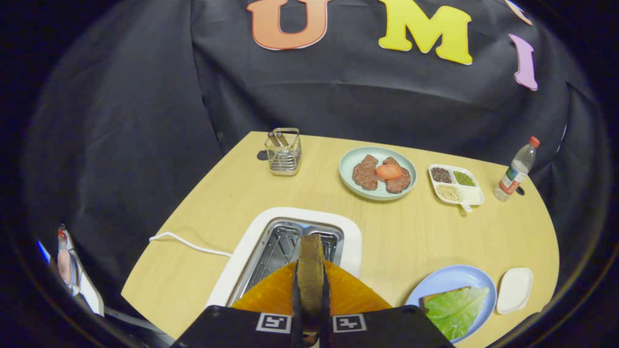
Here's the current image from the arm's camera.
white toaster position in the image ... column 350, row 230
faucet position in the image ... Not found
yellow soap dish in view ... No
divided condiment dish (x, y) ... column 455, row 185
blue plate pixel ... column 454, row 279
